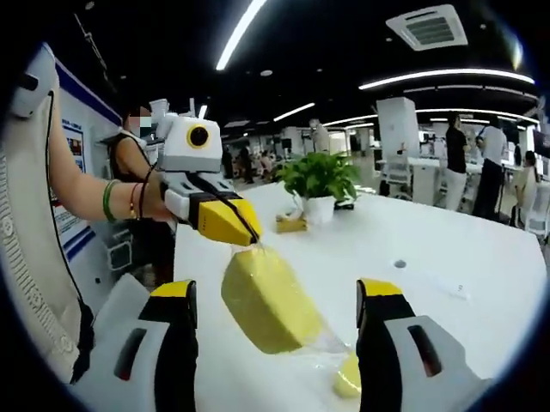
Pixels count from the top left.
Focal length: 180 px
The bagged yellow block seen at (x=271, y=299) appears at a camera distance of 10 cm.
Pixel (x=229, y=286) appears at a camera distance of 12 cm.
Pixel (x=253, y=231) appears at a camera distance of 13 cm.
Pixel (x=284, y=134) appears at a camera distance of 538 cm.
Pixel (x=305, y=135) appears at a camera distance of 536 cm.
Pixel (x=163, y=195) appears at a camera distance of 16 cm.
